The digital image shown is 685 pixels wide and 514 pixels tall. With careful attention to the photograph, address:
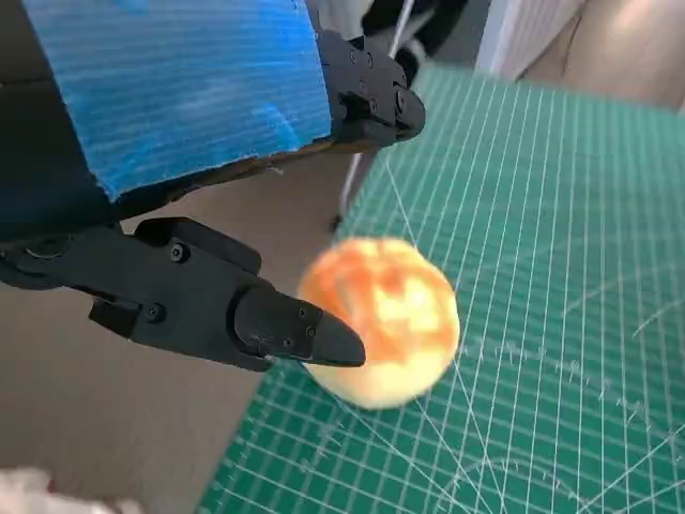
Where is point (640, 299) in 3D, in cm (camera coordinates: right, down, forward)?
(16.2, 2.1, 22.5)

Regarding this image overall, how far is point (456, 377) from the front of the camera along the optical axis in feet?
0.655

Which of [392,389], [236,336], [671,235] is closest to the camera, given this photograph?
[236,336]

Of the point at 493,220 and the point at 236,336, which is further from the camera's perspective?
the point at 493,220

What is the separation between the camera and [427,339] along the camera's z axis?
0.555 feet

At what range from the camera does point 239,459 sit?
0.582ft

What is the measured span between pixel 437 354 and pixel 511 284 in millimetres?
85

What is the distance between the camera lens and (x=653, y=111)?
1.067 feet

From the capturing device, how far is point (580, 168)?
0.289 meters

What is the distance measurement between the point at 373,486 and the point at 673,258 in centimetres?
21.5

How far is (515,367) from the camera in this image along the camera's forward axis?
203 mm

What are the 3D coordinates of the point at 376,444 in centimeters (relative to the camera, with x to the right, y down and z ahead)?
(1.5, 8.0, 18.2)

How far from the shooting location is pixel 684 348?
0.208 metres

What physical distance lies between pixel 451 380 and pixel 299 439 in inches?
2.97

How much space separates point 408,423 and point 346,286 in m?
0.069

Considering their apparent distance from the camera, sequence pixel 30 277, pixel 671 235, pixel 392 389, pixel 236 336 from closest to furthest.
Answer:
pixel 30 277 → pixel 236 336 → pixel 392 389 → pixel 671 235

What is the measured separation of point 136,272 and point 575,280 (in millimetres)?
231

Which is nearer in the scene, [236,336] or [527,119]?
[236,336]

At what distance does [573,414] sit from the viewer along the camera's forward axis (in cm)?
18.9

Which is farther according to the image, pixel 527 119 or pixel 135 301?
pixel 527 119

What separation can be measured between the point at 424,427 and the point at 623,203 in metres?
0.200

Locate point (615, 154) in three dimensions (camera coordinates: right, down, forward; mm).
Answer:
(196, -75, 297)

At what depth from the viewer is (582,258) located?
242 mm
